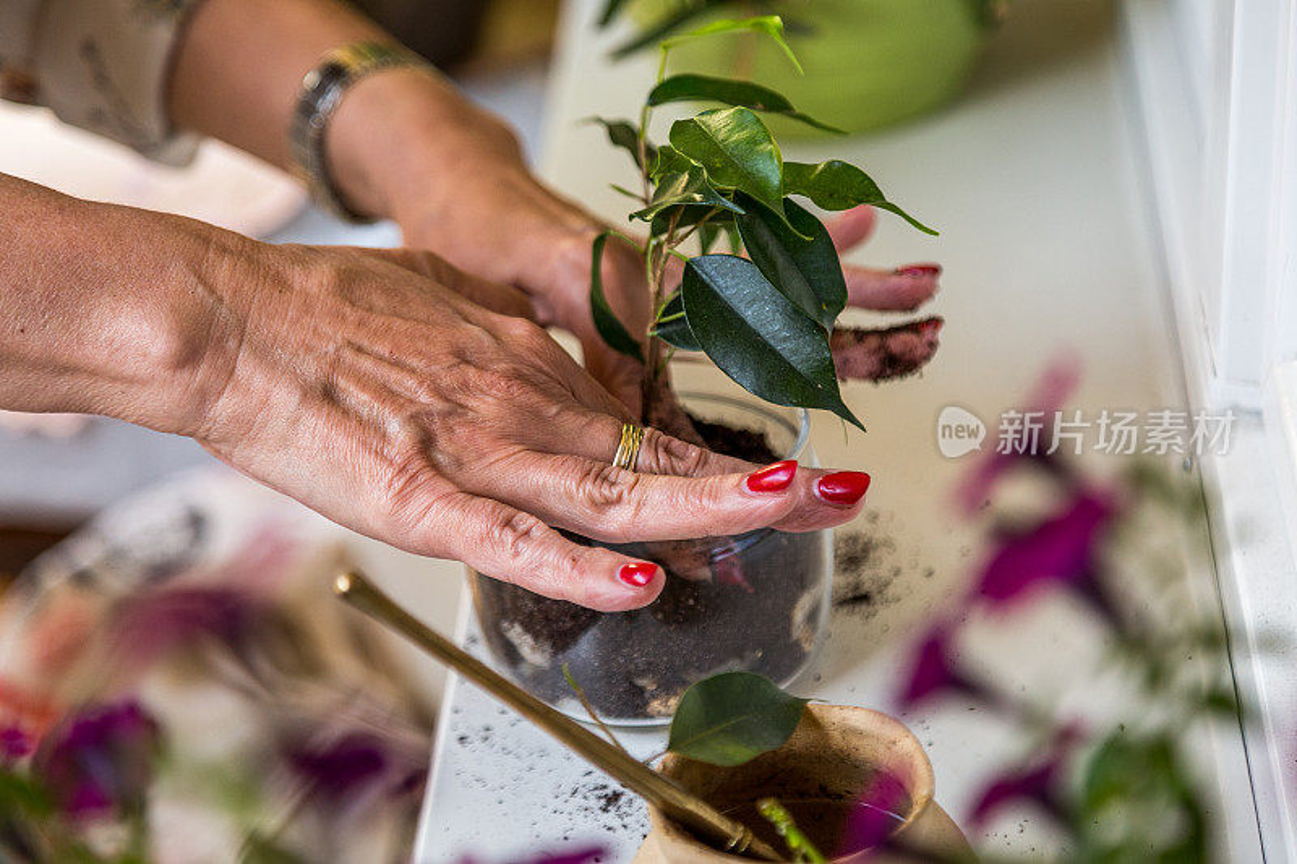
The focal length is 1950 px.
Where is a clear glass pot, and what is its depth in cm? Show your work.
Position in the image: (688, 613)
Edges: (526, 688), (830, 532)
Apparent size = √((830 − 526)² + (688 − 532)²) = 342 px
True size ≈ 9.5 cm
Depth = focal length × true size ÷ apparent size = 1950 × 9.5 ÷ 342 = 54.2 cm
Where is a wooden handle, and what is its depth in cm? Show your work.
Position in the image: (558, 723)
Edges: (334, 581), (782, 859)
Apparent size = √((782 − 334)² + (859 − 581)²) = 527 px
True size ≈ 12.2 cm
Depth = focal length × true size ÷ apparent size = 1950 × 12.2 ÷ 527 = 45.1 cm
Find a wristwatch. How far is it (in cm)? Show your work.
Position in the image: (325, 107)
Edges: (312, 196), (360, 42)
Apparent size = √((360 − 312)² + (196 − 42)²) = 161 px
True size ≈ 6.0 cm
Depth = focal length × true size ÷ apparent size = 1950 × 6.0 ÷ 161 = 72.7 cm
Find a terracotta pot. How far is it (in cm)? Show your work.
Position in the image: (821, 777)
Edges: (649, 812), (931, 783)
Apparent size = √((931 − 649)² + (812 − 783)²) = 283 px
True size ≈ 6.8 cm
Depth = focal length × true size ÷ apparent size = 1950 × 6.8 ÷ 283 = 46.9 cm
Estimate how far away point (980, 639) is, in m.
0.56
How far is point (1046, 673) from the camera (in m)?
0.55
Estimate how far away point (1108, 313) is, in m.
0.67
